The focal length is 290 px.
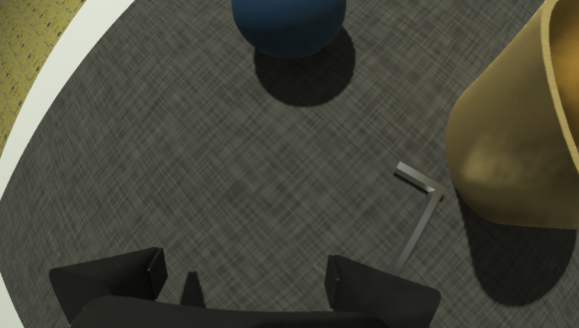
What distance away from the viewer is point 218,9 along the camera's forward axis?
0.547 ft

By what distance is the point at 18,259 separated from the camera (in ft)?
0.57

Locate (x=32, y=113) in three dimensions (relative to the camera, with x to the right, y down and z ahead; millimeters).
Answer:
(-249, -46, 195)

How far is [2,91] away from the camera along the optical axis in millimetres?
1416

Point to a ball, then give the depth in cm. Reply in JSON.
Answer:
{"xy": [288, 3], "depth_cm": 10.2}

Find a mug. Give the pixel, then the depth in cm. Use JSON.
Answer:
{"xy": [531, 136], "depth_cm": 6.1}

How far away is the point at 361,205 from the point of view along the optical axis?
0.14m

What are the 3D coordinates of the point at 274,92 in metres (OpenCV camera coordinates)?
(-0.008, -0.039, 0.151)

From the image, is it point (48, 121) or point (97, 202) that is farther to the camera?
point (48, 121)

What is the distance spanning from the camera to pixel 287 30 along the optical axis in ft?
0.36

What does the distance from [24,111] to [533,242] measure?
42.4 centimetres

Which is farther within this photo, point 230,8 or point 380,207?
point 230,8

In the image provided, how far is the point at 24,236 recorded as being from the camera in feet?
0.57

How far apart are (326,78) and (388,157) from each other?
5.2 centimetres

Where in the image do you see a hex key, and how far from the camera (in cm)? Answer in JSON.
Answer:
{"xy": [422, 215], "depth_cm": 12.4}

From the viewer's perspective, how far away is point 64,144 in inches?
6.95

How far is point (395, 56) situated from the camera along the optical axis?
0.14 m

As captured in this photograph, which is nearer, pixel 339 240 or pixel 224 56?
pixel 339 240

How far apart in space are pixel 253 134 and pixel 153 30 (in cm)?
11.6

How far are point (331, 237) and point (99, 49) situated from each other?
0.22 m
